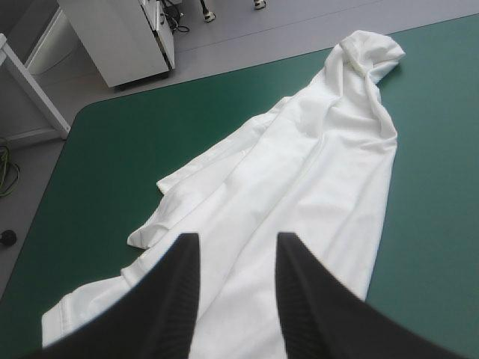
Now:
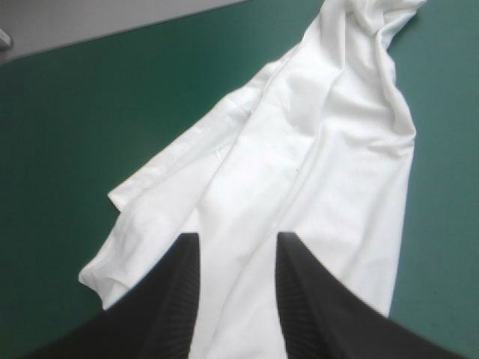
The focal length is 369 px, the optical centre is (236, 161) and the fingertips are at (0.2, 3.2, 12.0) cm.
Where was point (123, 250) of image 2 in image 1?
[165, 211]
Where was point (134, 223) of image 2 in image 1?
[174, 196]
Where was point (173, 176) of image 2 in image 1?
[207, 168]
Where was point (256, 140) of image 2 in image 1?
[272, 141]
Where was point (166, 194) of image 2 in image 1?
[201, 178]
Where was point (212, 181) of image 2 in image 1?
[236, 164]
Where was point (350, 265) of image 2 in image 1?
[344, 223]
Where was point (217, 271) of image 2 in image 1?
[236, 221]
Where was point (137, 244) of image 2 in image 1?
[177, 206]
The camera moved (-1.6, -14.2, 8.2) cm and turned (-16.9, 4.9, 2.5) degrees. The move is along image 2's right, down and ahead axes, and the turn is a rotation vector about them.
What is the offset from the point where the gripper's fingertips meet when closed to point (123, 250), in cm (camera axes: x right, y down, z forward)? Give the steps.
Match in image 1: (165, 211)
Lens distortion: small
Without the rotation = (165, 211) rotated by (16.9, -4.9, -2.5) degrees = (131, 105)
Shift in y = 105 - 250 = -145 px
Pixels from centre = 105 - 161 = -56 px
Depth = (focal length * move down - pixels from centre * move ahead) / shift = (369 * (-14.2) - (-56) * 8.2) / (-145) = (-5239.8 - (-459.2)) / (-145) = -4780.6 / (-145) = 33.0 cm
Right of the camera = (x - centre x) * depth / focal length = (123 - 236) * 33.0 / 369 = -10.1 cm
Down from the camera = (y - centre y) * depth / focal length = (250 - 161) * 33.0 / 369 = 8.0 cm
From the fingertips = (right, down, depth) - fingertips = (-10.1, 8.0, 33.0) - (0.2, 3.2, 12.0) = (-10.3, 4.8, 21.0) cm
Between the fingers? no
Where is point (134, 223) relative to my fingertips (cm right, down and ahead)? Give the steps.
Match in image 1: (174, 196)
Lens distortion: small
Without the rotation = (174, 196) rotated by (16.9, -4.9, -2.5) degrees = (139, 89)
Shift in y = 89 - 223 = -134 px
Pixels from centre = 89 - 161 = -72 px
Depth = (focal length * move down - pixels from centre * move ahead) / shift = (369 * (-14.2) - (-72) * 8.2) / (-134) = (-5239.8 - (-590.4)) / (-134) = -4649.4 / (-134) = 34.7 cm
Right of the camera = (x - centre x) * depth / focal length = (134 - 236) * 34.7 / 369 = -9.6 cm
Down from the camera = (y - centre y) * depth / focal length = (223 - 161) * 34.7 / 369 = 5.8 cm
From the fingertips = (right, down, depth) - fingertips = (-9.6, 5.8, 34.7) - (0.2, 3.2, 12.0) = (-9.8, 2.6, 22.7) cm
Between the fingers? no
